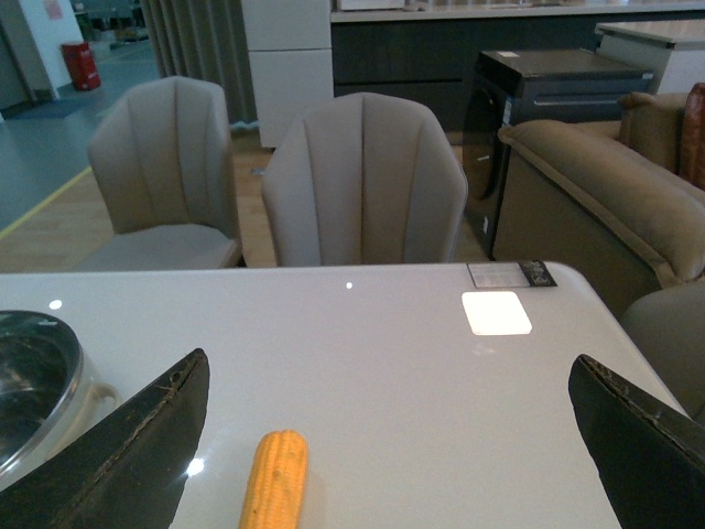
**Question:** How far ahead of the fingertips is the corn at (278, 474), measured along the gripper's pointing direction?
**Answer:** approximately 16.8 centimeters

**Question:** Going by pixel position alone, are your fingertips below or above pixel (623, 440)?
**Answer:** above

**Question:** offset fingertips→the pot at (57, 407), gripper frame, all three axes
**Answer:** left: 24.7 centimeters, then down: 20.3 centimeters, then forward: 17.2 centimeters

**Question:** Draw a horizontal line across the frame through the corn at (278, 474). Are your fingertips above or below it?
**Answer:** above

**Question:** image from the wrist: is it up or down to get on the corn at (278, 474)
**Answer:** down

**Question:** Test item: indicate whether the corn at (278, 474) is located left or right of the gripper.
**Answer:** left

